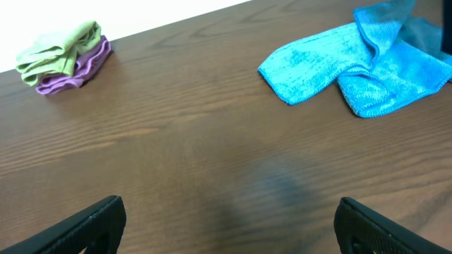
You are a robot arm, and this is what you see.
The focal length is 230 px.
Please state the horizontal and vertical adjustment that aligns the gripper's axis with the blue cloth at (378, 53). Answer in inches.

8.0 inches to the right; 1.1 inches up.

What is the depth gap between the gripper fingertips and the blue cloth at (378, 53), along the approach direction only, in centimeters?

Roughly 24.9 centimeters.

